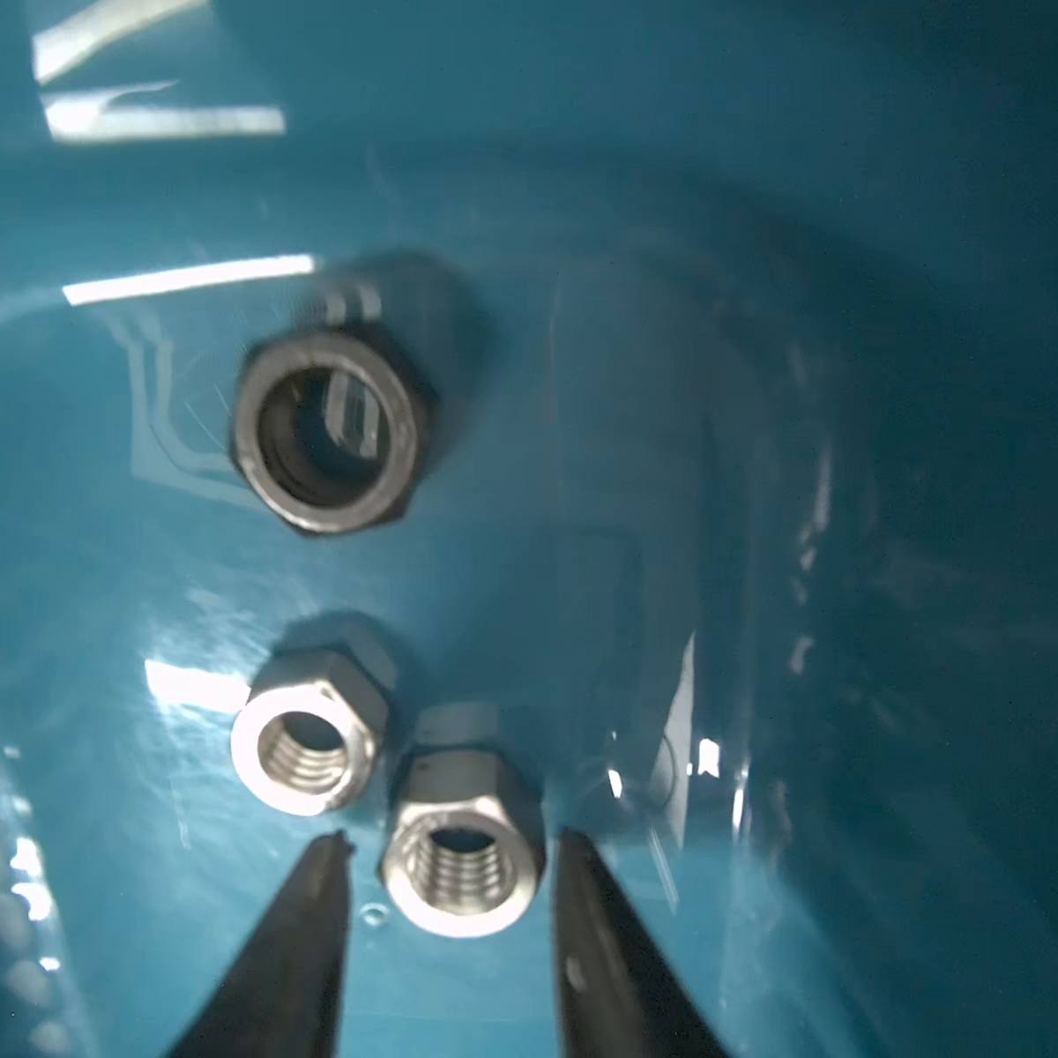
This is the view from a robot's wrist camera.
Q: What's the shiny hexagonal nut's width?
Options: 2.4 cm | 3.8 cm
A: 2.4 cm
